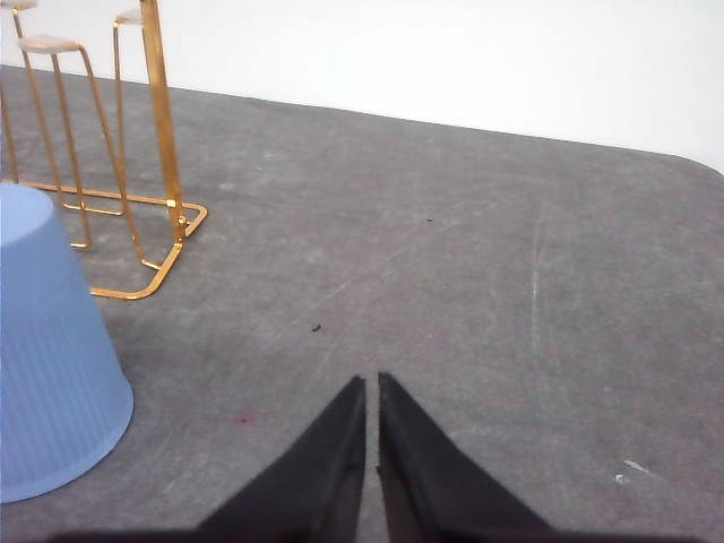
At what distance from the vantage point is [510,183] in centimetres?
54.2

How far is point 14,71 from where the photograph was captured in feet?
2.222

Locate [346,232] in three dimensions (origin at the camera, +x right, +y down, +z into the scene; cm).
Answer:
(-2.0, -3.1, 41.6)

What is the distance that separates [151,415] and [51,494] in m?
0.050

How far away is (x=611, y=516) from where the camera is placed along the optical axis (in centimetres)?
22.9

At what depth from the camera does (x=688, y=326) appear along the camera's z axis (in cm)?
35.8

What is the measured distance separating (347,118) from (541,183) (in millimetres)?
263

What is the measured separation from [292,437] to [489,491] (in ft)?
0.609

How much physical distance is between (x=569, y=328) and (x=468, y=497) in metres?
0.292

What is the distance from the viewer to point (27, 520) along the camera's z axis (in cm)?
20.0

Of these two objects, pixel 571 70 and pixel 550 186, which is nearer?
pixel 550 186

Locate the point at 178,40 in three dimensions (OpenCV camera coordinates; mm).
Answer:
(-248, -295, 660)

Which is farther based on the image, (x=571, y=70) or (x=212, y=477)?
(x=571, y=70)

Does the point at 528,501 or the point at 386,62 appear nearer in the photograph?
the point at 528,501

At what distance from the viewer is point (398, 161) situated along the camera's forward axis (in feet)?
1.837

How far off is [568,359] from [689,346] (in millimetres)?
92

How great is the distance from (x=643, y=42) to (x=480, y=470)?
0.685 metres

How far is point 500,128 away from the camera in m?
0.682

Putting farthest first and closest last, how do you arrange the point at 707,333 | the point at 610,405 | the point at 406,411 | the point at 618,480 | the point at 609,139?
the point at 609,139
the point at 707,333
the point at 610,405
the point at 618,480
the point at 406,411

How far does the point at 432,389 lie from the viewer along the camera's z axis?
0.923 ft

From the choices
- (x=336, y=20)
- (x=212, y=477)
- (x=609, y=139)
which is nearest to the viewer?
(x=212, y=477)

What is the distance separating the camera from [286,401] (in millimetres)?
264

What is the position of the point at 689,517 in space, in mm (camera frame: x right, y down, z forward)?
(144, 112, 232)
